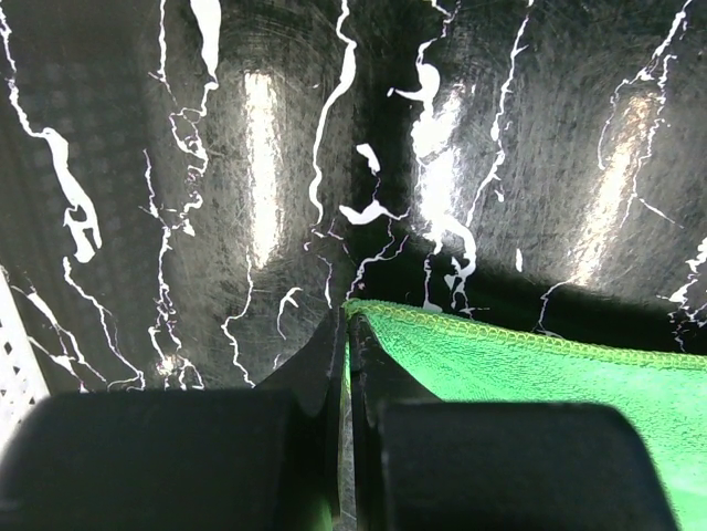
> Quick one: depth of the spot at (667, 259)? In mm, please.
160 mm
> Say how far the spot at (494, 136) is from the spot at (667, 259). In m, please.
0.084 m
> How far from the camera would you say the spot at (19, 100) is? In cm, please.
14.2 cm
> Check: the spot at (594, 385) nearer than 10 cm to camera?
no
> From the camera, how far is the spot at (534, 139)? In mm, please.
141 mm
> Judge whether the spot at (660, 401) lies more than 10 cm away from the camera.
yes
